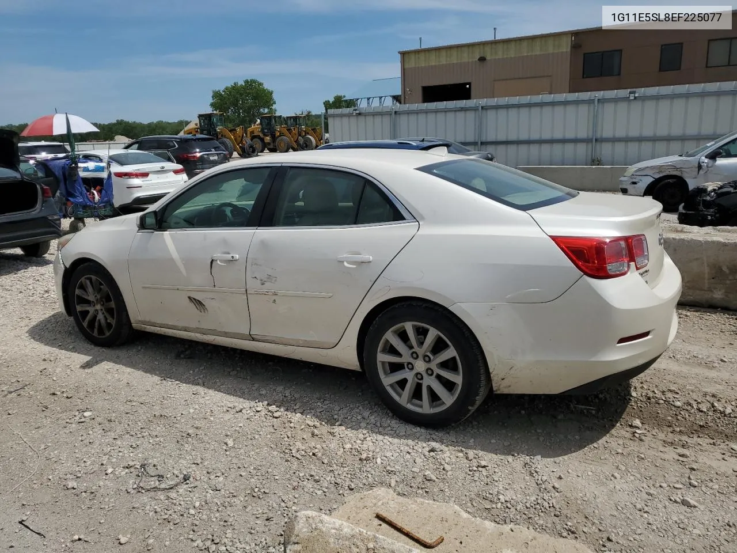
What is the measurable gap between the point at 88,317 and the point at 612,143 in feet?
53.3

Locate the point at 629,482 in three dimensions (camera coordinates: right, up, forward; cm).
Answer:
(128, -101, 296)

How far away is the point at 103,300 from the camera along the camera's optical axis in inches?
194

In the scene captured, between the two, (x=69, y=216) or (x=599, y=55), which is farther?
(x=599, y=55)

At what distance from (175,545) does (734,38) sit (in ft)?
116

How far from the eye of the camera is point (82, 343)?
526 centimetres

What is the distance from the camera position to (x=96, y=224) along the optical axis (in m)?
5.12

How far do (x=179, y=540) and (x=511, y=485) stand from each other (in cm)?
158

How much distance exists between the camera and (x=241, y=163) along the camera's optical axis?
428 centimetres

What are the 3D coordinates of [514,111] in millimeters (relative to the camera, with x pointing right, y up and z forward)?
(4499, 5085, 18625)

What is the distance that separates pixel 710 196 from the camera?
722 centimetres

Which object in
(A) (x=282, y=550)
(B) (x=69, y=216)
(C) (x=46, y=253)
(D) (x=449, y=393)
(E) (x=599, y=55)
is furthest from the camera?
(E) (x=599, y=55)

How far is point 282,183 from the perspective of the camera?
13.2 feet

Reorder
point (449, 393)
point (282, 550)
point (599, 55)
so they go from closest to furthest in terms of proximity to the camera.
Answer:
1. point (282, 550)
2. point (449, 393)
3. point (599, 55)

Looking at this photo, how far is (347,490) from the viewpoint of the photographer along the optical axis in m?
3.01

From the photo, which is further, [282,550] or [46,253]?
[46,253]

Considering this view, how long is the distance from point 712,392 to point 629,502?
1390 millimetres

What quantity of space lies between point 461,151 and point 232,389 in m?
12.2

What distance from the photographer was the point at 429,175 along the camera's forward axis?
140 inches

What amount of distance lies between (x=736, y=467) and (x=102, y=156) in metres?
17.4

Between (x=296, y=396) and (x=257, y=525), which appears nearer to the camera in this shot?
(x=257, y=525)

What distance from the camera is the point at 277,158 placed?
4.18 meters

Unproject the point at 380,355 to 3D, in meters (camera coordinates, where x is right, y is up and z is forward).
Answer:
(0.07, -0.46, 3.53)
